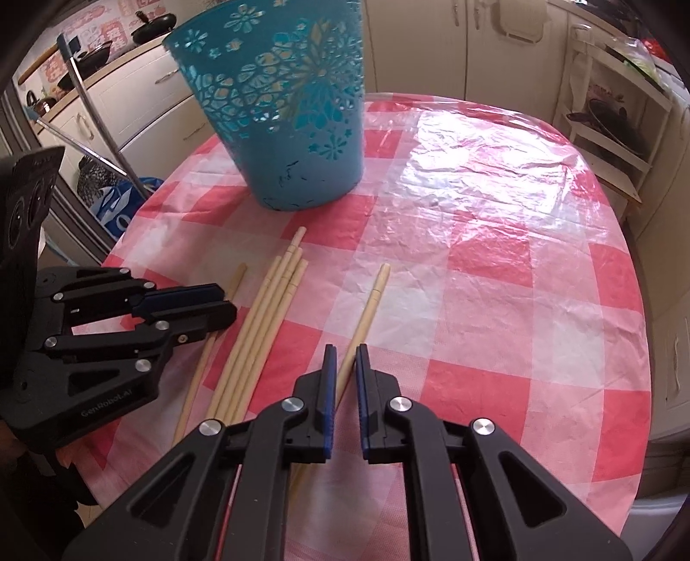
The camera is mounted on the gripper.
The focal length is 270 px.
[INFO] nearer of the spot at <151, 165> and the spot at <313, 267>: The spot at <313, 267>
[INFO] lens-to-spot at <277, 131> distance: 133 millimetres
[INFO] camera depth of the spot at <291, 228>: 184 millimetres
[INFO] the spot at <419, 100> observed depth: 272 millimetres
[INFO] the spot at <136, 168> observed depth: 747 millimetres
[INFO] line length the spot at <181, 273> to the spot at <151, 165>: 1076 millimetres
[INFO] the spot at <181, 273> depth: 177 millimetres
[INFO] the spot at <291, 228> → the spot at <136, 168> length: 1094 millimetres
